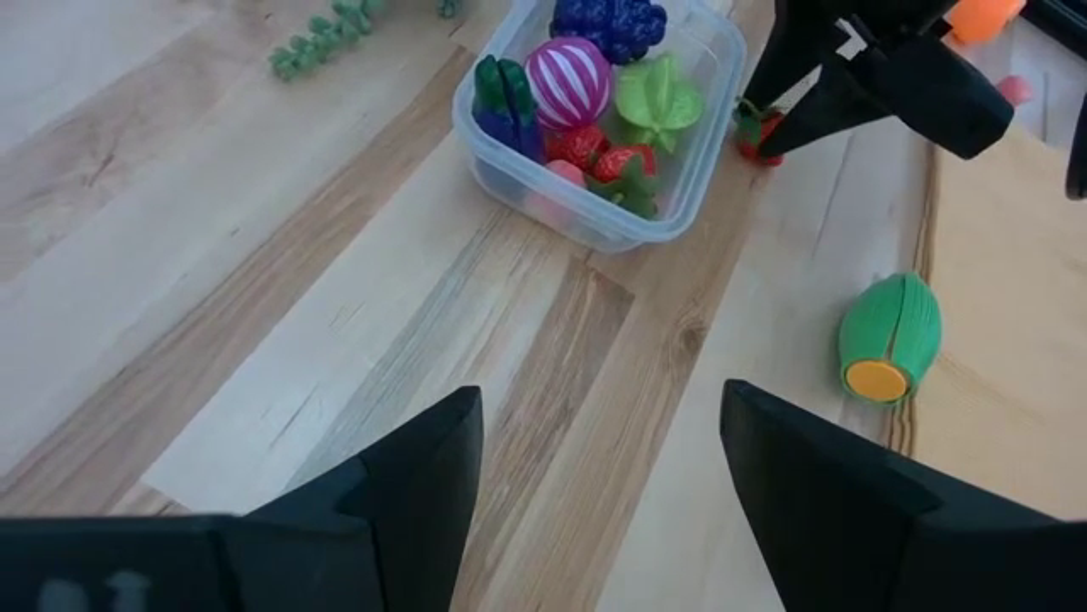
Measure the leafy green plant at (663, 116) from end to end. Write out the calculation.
Actual span ≈ 5.4 cm
Edge pixels: (645, 61), (674, 150)
Span in pixels = √((674 − 645)² + (150 − 61)²) = 94 px
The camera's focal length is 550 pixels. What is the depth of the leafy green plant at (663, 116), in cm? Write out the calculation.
Distance = focal length × actual span ÷ span in pixels = 550 × 5.4 ÷ 94 = 31.6 cm
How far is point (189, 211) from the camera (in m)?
0.24
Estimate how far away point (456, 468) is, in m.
0.09
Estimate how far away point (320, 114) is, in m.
0.28
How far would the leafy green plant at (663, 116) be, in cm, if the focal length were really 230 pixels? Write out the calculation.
Distance = focal length × actual span ÷ span in pixels = 230 × 5.4 ÷ 94 = 13.2 cm
